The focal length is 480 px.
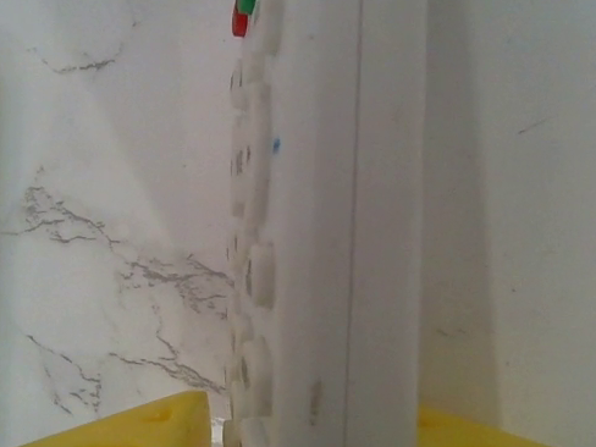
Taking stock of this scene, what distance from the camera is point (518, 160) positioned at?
82 millimetres

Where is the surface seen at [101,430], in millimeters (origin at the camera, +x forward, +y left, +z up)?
(72, 30, -32)

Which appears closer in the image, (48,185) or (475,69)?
(475,69)

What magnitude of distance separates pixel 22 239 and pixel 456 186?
0.109 metres

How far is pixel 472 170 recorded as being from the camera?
0.278 feet

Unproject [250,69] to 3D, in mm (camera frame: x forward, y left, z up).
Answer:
(72, 7, 23)

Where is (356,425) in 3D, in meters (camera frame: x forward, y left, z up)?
(0.054, -0.007, -0.023)

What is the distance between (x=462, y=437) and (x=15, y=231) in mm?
118

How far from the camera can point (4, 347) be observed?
129mm

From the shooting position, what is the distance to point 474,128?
0.276ft

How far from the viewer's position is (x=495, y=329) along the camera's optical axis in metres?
0.084

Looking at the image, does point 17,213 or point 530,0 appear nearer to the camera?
point 530,0

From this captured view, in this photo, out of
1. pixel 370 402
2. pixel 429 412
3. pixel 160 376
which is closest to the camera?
pixel 370 402

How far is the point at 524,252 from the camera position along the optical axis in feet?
0.269

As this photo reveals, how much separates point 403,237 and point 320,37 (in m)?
0.024

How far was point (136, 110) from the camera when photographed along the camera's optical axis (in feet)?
0.361

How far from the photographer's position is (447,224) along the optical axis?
0.283 ft

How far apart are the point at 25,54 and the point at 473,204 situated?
11.5 centimetres

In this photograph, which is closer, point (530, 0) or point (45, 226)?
point (530, 0)

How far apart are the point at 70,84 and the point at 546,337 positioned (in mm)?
117

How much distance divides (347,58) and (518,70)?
0.043 meters

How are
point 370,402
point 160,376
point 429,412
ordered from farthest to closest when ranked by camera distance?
point 160,376 > point 429,412 > point 370,402

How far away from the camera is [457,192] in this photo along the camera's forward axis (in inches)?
3.37
